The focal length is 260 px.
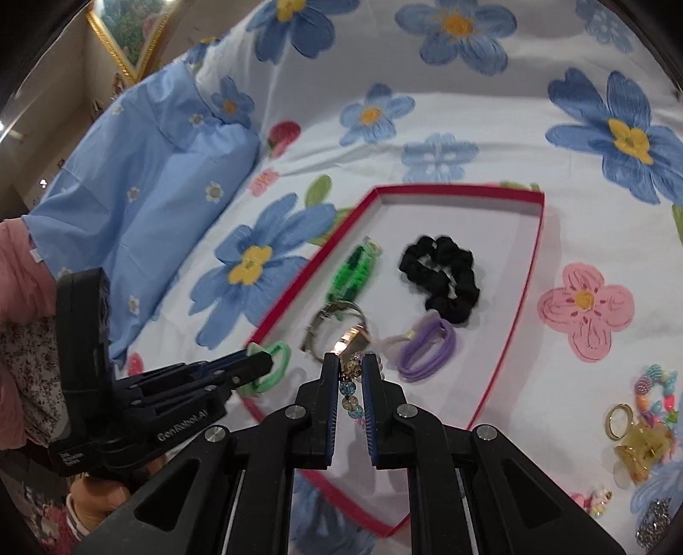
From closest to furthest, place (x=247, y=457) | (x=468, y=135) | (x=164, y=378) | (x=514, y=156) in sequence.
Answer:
(x=247, y=457) < (x=164, y=378) < (x=514, y=156) < (x=468, y=135)

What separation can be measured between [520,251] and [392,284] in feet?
0.399

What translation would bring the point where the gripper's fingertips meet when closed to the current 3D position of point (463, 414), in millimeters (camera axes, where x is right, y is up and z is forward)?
(72, -40, 12)

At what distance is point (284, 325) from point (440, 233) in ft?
0.601

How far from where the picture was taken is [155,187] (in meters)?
0.519

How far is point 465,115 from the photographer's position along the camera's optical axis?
288 mm

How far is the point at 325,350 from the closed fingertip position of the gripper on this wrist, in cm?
10.3

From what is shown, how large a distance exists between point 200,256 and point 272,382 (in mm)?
392

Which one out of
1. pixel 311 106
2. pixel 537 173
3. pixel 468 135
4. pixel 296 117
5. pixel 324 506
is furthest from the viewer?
pixel 296 117

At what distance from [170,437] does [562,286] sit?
266 millimetres

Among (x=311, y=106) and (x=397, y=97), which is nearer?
(x=397, y=97)

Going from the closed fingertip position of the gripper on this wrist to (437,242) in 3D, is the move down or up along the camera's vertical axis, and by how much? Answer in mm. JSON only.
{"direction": "up", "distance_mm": 81}

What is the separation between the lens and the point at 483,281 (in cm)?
19.2

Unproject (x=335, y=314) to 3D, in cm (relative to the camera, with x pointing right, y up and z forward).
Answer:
(-1.1, -2.1, 24.7)

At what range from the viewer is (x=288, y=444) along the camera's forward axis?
0.063 metres

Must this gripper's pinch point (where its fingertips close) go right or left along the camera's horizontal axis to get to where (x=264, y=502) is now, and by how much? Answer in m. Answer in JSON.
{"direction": "left", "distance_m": 0.019}

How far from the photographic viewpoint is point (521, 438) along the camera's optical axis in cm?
11.3

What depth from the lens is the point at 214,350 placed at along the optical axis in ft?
0.961

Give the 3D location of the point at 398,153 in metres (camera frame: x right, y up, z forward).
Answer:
(0.074, 0.202, 0.338)

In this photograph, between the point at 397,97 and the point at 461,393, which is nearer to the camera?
the point at 461,393

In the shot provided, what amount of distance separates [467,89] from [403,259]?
12.09 inches

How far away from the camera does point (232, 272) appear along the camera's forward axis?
1.275 feet

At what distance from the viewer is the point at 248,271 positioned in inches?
14.52

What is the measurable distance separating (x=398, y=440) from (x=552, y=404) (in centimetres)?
12.3

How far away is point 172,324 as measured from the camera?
389mm

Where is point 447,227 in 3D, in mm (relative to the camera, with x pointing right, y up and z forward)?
(100, 65, 245)

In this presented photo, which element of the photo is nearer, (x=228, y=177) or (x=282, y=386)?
(x=282, y=386)
